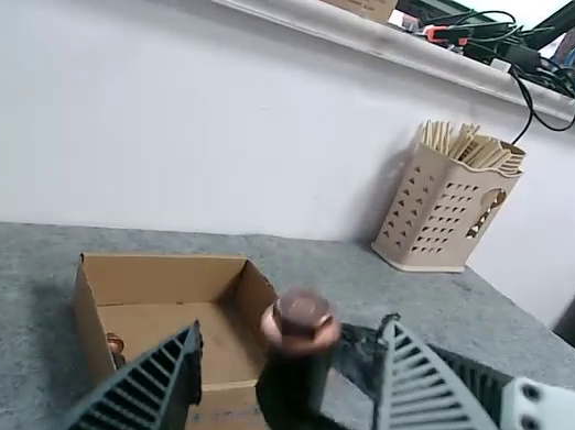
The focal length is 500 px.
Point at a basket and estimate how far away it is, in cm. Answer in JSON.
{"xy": [447, 202], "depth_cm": 64.5}
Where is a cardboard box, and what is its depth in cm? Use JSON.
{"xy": [139, 297], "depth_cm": 42.9}
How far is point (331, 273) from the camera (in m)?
0.624
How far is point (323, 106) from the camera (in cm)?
56.5
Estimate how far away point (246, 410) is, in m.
0.329
